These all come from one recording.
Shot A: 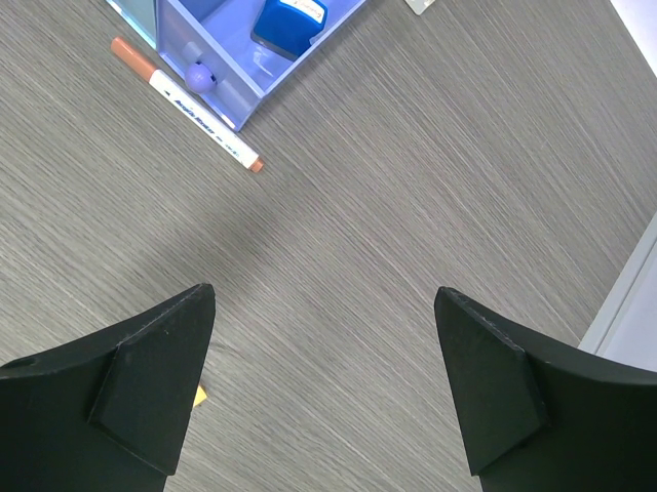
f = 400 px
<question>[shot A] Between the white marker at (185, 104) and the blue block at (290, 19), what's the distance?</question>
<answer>about 4 in</answer>
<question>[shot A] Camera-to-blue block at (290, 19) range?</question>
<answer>about 10 in</answer>
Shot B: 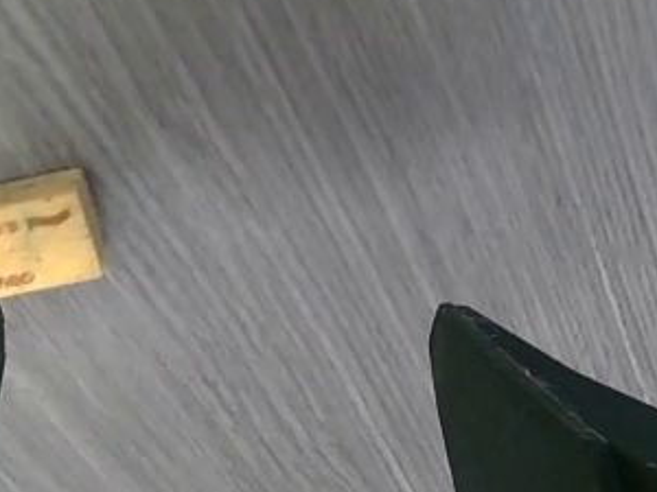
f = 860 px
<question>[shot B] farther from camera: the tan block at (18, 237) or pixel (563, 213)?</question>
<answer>pixel (563, 213)</answer>
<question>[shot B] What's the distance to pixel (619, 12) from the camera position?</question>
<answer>about 7 in</answer>
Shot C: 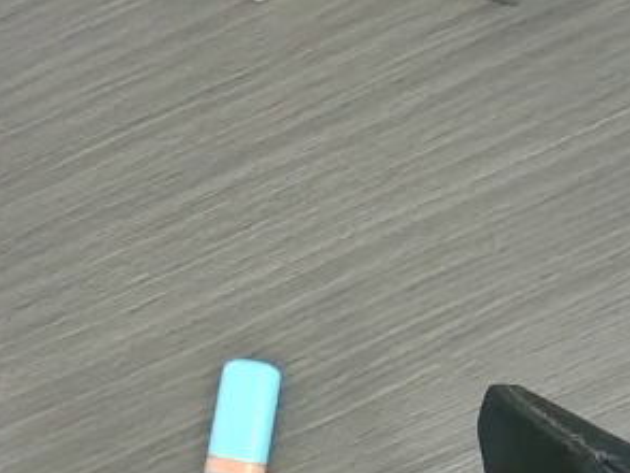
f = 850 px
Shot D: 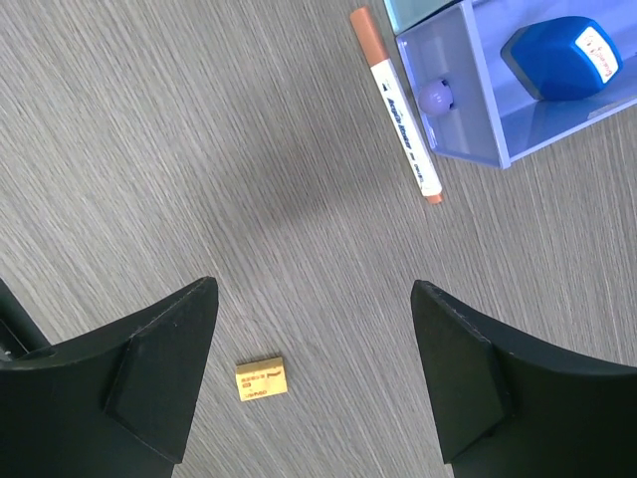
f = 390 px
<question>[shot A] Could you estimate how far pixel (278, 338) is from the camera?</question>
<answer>about 12 in</answer>
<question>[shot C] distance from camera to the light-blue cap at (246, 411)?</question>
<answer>about 13 in</answer>
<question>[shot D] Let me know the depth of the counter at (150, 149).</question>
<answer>about 9 in</answer>
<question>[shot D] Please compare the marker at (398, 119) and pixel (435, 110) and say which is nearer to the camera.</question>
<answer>pixel (435, 110)</answer>
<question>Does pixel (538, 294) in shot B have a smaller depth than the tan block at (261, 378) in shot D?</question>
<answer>yep</answer>
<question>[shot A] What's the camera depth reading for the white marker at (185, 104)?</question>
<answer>about 11 in</answer>
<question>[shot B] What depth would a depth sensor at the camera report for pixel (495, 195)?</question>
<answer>about 8 in</answer>
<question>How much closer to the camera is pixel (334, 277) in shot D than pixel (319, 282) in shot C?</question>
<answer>4 in</answer>
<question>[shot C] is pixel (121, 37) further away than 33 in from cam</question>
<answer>nope</answer>
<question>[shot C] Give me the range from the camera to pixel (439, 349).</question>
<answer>about 13 in</answer>
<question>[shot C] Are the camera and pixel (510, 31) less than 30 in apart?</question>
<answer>yep</answer>
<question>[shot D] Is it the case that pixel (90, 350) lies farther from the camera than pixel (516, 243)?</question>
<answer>nope</answer>
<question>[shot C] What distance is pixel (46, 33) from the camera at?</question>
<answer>about 17 in</answer>
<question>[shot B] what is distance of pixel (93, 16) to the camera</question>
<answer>about 6 in</answer>
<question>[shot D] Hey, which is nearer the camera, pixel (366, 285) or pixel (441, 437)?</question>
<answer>pixel (441, 437)</answer>
